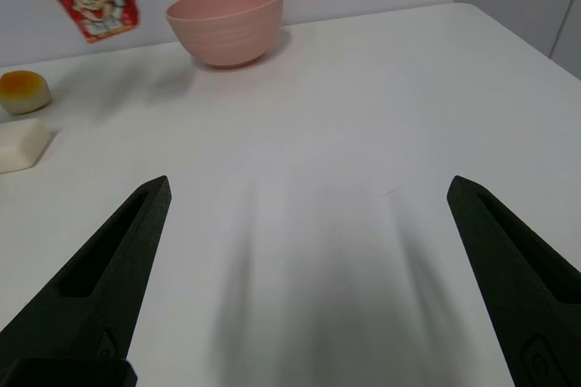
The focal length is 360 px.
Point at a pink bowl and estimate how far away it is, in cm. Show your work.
Pixel: (225, 29)
Edge pixels: (175, 33), (278, 33)
Size in the image = 278 − 175 = 103 px
True size ≈ 12.2 cm
Depth = focal length × true size / size in the image = 360 × 12.2 / 103 = 42.6 cm
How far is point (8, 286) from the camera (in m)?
0.239
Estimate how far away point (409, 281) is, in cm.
21.2
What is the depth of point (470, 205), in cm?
11.6
